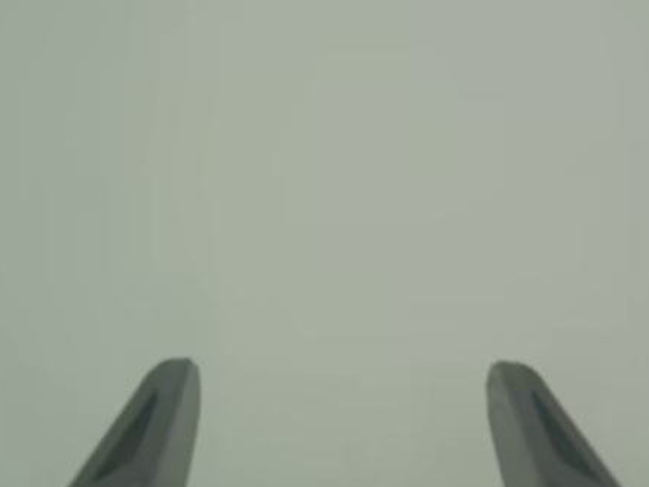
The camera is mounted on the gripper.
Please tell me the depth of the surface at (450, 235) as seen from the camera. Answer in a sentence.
Relative to the camera, the surface at (450, 235) sits at a depth of 0.527 meters.
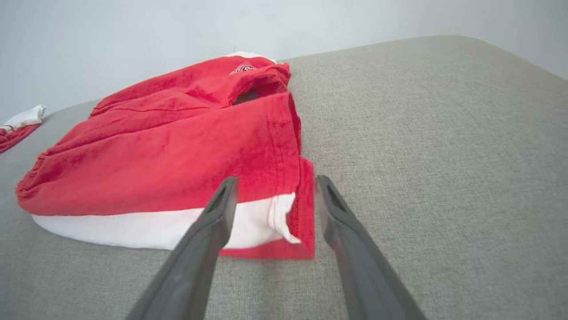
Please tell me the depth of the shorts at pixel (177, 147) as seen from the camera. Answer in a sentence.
Relative to the camera, the shorts at pixel (177, 147) sits at a depth of 0.196 meters.
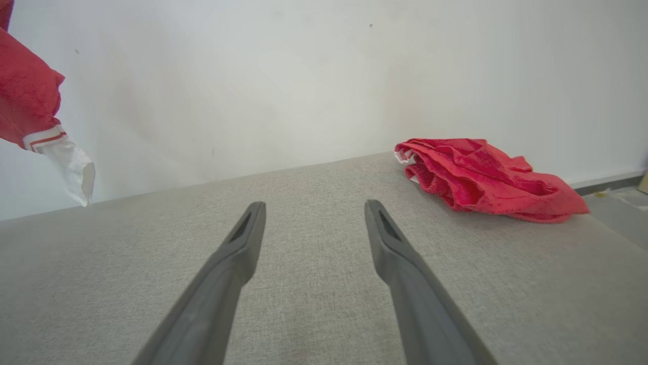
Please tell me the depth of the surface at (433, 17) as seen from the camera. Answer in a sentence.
Relative to the camera, the surface at (433, 17) sits at a depth of 0.483 meters.
